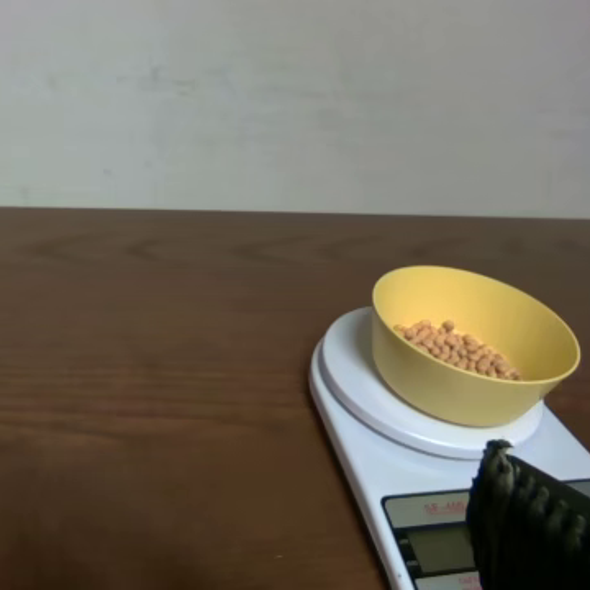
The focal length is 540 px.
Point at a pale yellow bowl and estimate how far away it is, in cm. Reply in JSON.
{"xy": [435, 294], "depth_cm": 36.3}
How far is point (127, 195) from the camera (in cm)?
59.2
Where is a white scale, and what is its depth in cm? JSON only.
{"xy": [408, 453], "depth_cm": 29.3}
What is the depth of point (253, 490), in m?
0.290
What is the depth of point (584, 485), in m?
0.289
